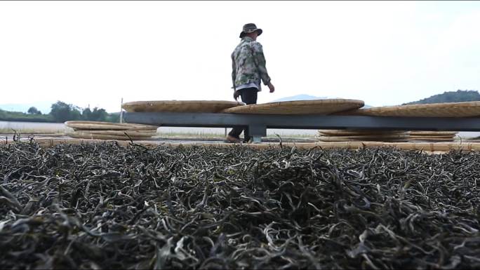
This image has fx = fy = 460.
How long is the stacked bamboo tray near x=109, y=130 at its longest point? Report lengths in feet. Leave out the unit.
3.1
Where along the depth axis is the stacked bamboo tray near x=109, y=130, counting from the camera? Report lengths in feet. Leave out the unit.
15.1
